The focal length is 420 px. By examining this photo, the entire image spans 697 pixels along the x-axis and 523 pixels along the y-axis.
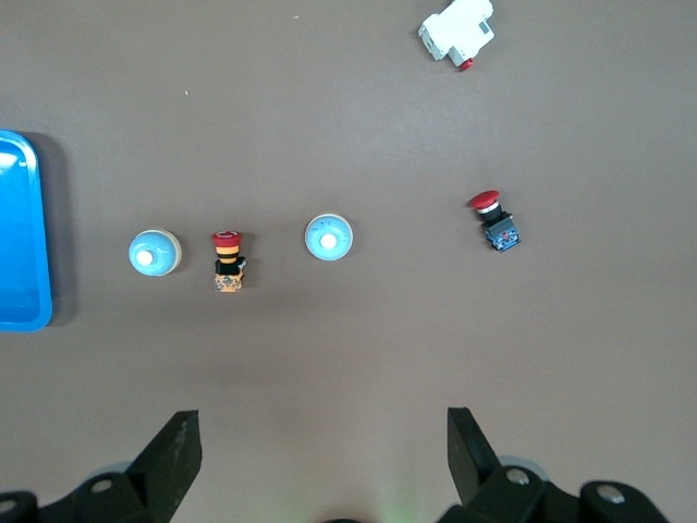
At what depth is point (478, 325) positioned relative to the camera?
61.4 centimetres

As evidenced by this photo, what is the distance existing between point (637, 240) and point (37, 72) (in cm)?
82.7

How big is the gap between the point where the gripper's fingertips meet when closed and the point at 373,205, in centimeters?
43.2

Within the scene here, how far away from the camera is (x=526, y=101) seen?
545 millimetres

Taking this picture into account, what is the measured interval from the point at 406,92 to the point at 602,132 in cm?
26.8

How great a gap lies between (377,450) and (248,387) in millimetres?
224

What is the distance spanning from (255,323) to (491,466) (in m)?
0.523

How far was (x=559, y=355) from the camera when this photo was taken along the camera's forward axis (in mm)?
628

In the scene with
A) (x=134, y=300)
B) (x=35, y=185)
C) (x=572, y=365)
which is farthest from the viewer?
(x=572, y=365)

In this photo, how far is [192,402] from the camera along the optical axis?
63.1cm

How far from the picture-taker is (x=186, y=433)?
0.138 meters

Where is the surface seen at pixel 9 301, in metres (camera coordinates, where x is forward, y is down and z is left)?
(0.586, 0.053, 0.480)

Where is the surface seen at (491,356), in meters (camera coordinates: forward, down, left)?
(0.626, 0.139, -0.210)

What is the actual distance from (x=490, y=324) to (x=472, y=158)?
239mm

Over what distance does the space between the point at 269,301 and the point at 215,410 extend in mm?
194

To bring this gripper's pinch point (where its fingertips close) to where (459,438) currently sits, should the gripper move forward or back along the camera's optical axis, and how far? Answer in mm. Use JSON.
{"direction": "back", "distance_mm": 33}

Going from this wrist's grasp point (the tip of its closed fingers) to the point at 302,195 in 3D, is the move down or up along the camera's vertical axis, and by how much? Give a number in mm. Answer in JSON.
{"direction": "up", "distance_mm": 150}

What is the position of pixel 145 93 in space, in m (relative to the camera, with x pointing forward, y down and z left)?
(0.532, -0.216, 0.261)

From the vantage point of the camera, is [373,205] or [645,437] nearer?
[373,205]

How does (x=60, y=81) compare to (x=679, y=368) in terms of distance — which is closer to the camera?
(x=60, y=81)

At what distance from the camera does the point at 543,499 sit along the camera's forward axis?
9.8 centimetres

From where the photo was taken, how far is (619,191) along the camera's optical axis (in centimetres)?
57.4

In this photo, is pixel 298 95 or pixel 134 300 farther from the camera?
pixel 134 300

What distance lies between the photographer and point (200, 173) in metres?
0.556

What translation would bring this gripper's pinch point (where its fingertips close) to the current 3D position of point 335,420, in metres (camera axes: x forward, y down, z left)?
(0.480, 0.180, 0.012)

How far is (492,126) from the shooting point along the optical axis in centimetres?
55.1

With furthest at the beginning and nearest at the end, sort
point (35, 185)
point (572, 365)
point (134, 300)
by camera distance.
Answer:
point (572, 365) → point (134, 300) → point (35, 185)
